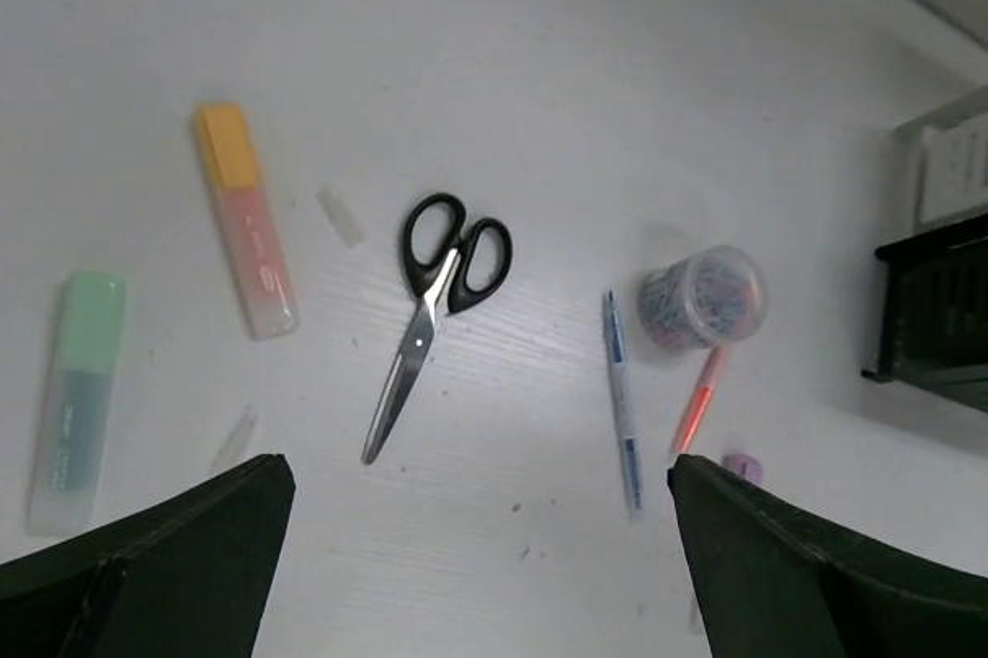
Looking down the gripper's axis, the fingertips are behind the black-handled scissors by 18 centimetres.
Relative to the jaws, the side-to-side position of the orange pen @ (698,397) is 13 centimetres to the right.
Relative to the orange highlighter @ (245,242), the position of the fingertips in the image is lower.
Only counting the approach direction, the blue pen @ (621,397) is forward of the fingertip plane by 17 centimetres.
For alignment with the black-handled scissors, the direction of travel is left.
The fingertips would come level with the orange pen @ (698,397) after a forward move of 19 centimetres.
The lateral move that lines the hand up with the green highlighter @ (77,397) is 18 centimetres to the left.
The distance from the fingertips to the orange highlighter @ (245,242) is 23 centimetres.
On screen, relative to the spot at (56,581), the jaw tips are higher.
